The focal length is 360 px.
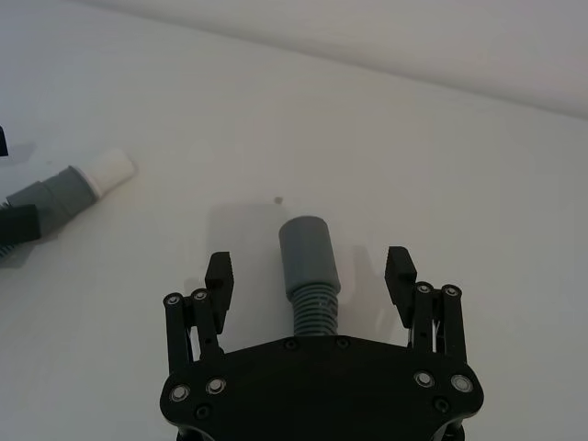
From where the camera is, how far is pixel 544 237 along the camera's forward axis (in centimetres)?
20.3

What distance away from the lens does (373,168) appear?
0.736 feet

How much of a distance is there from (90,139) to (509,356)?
0.880ft

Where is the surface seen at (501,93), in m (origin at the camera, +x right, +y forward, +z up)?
(0.158, 0.275, 0.098)

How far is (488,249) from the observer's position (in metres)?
0.198

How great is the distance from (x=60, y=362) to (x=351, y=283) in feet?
0.459

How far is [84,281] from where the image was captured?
7.09 inches

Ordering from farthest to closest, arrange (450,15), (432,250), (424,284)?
(450,15)
(432,250)
(424,284)

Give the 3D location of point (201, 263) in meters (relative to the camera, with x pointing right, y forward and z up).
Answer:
(-0.049, 0.187, -0.022)

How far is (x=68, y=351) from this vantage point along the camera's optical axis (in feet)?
0.536

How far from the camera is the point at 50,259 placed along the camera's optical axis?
0.186 metres

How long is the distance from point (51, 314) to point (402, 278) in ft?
0.544

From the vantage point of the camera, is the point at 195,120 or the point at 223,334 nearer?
the point at 223,334

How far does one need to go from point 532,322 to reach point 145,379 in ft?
0.610

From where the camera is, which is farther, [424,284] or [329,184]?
[329,184]

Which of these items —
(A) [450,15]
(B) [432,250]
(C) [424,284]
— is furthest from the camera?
(A) [450,15]

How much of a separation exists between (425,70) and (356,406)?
0.269 meters

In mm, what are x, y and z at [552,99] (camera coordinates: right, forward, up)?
(191, 266, 90)

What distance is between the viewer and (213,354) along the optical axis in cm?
12.3

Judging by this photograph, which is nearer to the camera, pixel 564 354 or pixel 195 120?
pixel 564 354

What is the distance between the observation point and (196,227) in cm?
19.8

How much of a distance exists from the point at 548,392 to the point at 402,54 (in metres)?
0.245

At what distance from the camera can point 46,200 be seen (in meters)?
0.189
